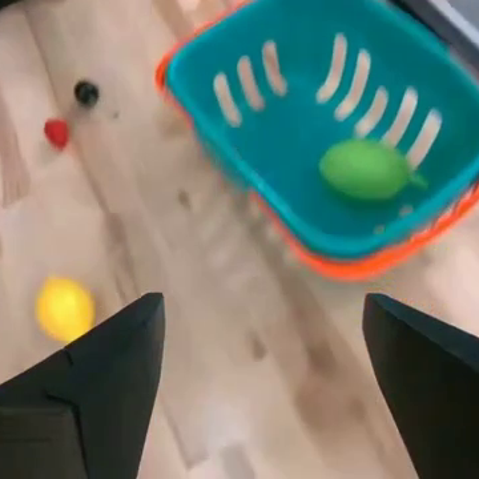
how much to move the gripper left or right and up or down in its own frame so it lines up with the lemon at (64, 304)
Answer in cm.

It's 13.9 centimetres to the left and 10.7 centimetres down in the gripper's frame.

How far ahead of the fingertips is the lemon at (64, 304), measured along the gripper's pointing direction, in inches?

That'd be 7.6 inches.

